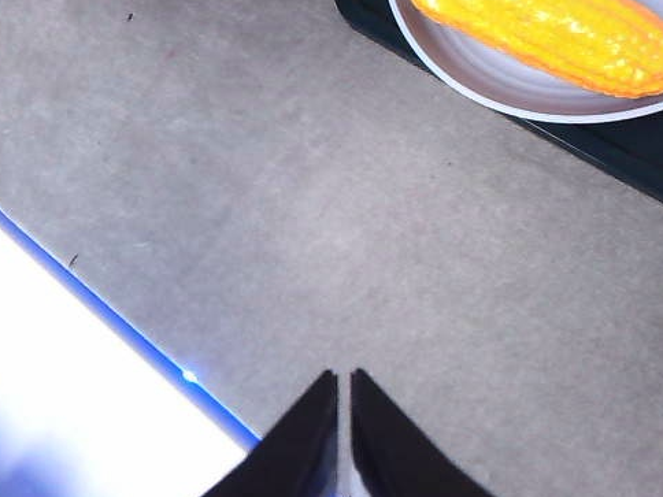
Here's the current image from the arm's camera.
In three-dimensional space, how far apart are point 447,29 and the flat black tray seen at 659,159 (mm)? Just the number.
119
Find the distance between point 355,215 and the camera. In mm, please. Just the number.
329
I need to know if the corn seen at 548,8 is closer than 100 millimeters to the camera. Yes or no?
No.
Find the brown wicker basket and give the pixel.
Not found.
